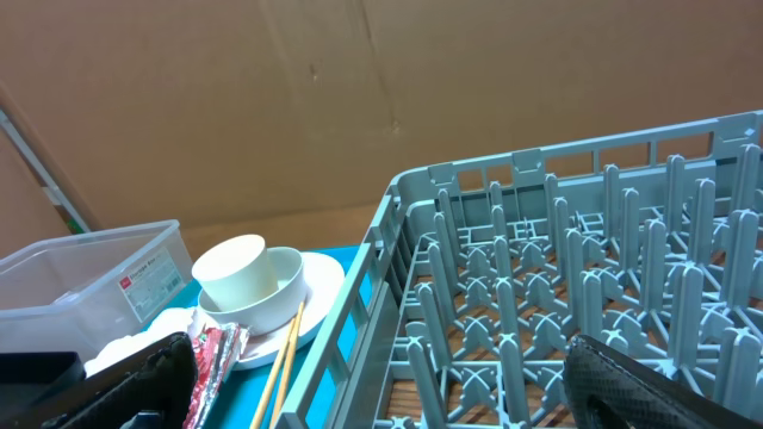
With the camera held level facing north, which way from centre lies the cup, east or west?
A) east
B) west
B
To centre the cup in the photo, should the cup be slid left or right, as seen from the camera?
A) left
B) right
B
